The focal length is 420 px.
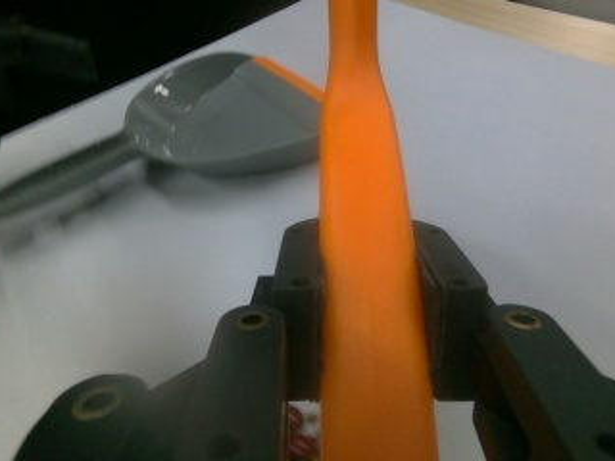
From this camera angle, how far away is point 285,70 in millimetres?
384

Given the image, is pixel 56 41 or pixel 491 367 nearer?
pixel 491 367

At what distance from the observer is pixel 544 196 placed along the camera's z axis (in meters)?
0.227

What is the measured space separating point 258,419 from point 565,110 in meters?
0.302

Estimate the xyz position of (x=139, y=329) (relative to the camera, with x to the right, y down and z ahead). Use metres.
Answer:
(-0.090, 0.053, 0.227)

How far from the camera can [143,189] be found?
311 mm

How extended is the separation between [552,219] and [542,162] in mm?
47

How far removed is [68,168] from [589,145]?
1.091 ft

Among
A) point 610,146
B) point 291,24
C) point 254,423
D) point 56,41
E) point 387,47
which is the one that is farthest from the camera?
point 291,24

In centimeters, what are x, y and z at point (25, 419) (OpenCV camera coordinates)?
(-13.6, 9.1, 20.6)

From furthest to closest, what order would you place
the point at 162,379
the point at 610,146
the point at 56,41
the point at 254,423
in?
the point at 56,41 → the point at 610,146 → the point at 162,379 → the point at 254,423

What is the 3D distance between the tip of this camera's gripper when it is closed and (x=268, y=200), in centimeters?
16.9

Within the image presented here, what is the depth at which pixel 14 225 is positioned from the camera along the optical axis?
31.4 cm

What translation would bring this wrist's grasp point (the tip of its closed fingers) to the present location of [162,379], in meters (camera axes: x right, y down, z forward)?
(-0.083, 0.066, 0.092)

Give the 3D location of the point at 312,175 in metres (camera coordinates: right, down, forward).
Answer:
(0.004, -0.037, 0.281)

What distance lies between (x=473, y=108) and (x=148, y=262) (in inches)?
9.58

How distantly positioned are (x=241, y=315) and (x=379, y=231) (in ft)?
0.109

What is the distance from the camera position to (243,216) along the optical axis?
0.270 m

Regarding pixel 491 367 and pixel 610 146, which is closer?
pixel 491 367

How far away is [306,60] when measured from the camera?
0.396 meters

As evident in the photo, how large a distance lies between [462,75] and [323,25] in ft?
0.598

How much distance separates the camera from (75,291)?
25.6 cm

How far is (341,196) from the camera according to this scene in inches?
3.43

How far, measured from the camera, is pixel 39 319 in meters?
0.247

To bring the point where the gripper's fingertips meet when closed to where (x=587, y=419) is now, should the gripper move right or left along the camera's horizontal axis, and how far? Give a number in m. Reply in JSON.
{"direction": "right", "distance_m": 0.019}

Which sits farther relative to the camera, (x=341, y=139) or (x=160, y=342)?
(x=160, y=342)

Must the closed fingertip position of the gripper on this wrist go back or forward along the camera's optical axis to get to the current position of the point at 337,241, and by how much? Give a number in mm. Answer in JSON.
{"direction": "back", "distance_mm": 25}
